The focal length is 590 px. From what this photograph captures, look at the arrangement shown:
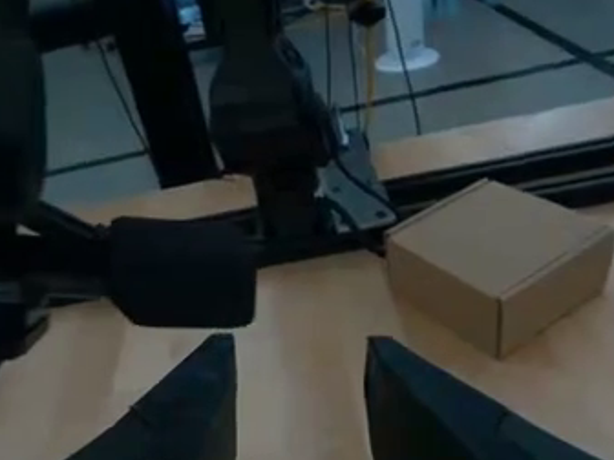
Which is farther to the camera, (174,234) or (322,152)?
(322,152)

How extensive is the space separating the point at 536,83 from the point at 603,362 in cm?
233.0

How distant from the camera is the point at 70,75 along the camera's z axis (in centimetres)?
357.2

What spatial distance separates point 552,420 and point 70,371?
33.7 cm

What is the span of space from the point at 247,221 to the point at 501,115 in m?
1.930

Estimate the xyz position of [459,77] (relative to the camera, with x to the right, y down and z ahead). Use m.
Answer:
(0.638, -0.647, 2.657)

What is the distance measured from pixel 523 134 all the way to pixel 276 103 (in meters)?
0.303

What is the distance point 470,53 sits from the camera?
9.391 ft

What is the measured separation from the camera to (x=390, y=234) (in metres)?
0.440

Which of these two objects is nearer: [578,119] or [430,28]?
[578,119]

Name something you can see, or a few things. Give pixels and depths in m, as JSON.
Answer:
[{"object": "cardboard box", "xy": [501, 263], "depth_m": 0.394}]

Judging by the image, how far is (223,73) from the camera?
1.389ft

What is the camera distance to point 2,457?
0.379 m

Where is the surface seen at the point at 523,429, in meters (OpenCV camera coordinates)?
(0.025, 0.023, 0.070)

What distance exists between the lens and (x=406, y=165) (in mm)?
604

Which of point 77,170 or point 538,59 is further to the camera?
point 538,59

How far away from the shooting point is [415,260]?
41.9 centimetres

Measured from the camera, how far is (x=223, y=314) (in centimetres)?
14.6
